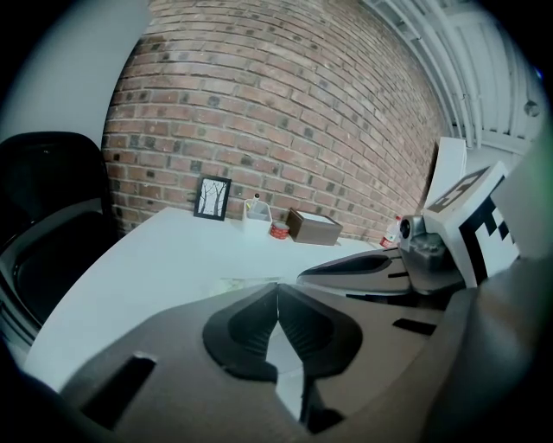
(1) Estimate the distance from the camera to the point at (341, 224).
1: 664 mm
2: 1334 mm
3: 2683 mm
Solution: 1: 664 mm
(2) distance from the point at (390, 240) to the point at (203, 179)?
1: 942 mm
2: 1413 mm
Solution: 1: 942 mm
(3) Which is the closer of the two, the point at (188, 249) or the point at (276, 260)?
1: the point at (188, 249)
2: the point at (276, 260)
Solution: 1: the point at (188, 249)
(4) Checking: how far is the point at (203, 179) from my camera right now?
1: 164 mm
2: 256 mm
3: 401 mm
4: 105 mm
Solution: 3: 401 mm
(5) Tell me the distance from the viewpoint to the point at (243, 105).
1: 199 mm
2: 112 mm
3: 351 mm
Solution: 3: 351 mm
